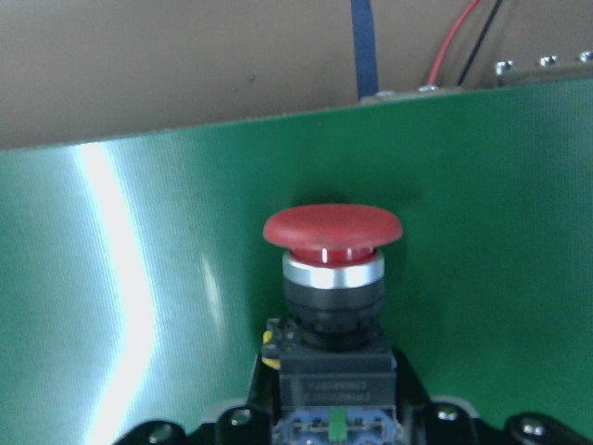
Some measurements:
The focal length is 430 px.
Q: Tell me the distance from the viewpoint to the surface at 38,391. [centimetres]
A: The depth is 15.2 cm.
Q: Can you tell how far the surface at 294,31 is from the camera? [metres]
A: Looks like 0.208 m.
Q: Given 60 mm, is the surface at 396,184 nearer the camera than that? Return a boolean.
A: false
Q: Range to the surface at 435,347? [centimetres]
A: The depth is 14.7 cm.
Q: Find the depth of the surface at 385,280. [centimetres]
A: About 14.6 cm from the camera.
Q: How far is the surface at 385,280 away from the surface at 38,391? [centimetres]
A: About 12.8 cm apart.
